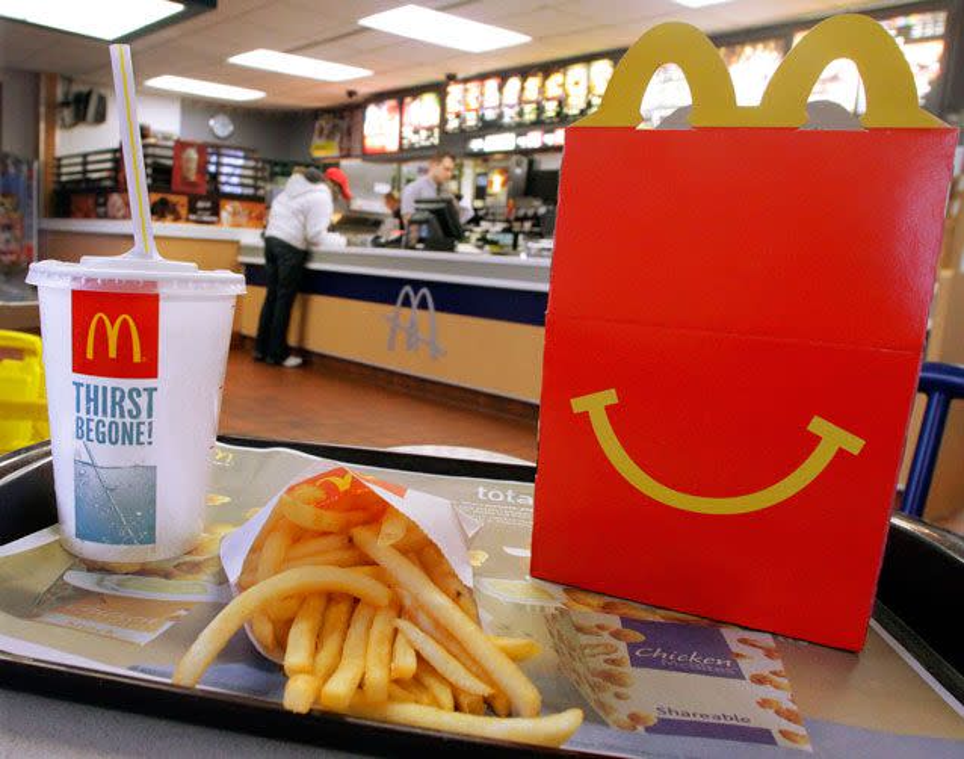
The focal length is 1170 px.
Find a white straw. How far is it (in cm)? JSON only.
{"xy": [133, 153], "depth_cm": 50.6}
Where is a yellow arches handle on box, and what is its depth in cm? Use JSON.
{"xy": [778, 89], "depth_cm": 46.8}
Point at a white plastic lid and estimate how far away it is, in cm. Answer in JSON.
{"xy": [135, 275], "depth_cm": 49.1}
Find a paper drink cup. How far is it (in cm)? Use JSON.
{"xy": [133, 399], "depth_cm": 49.5}
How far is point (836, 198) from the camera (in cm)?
46.3
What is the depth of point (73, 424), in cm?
50.0
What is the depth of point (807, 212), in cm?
46.8
